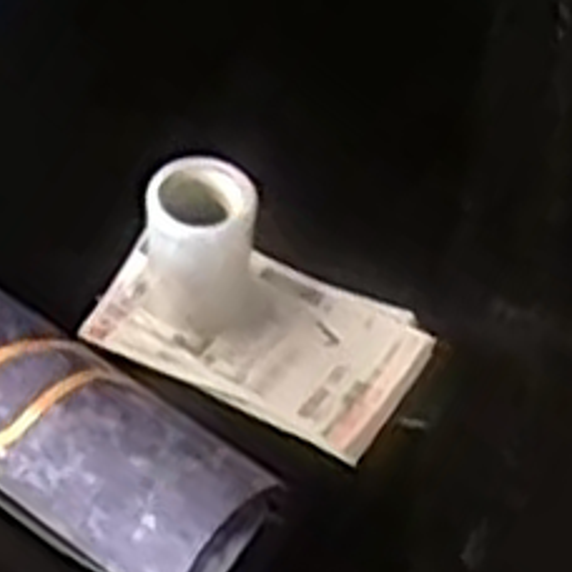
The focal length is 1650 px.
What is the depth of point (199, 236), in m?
0.71
